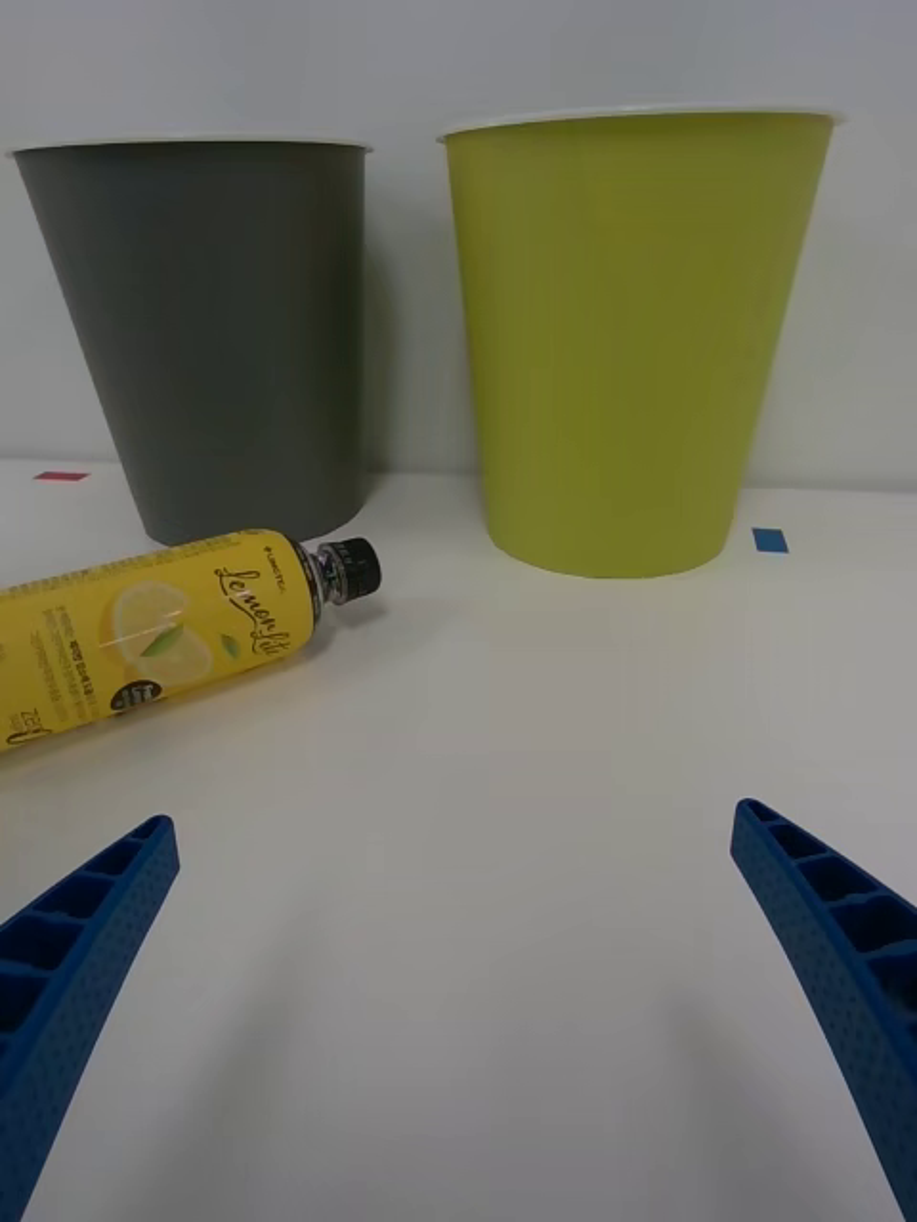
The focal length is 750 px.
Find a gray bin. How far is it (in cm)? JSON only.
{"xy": [220, 329], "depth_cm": 41.5}
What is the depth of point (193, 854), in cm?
26.0
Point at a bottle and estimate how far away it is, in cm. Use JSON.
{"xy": [81, 646], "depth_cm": 29.5}
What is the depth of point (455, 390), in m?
0.58
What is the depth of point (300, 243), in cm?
41.0
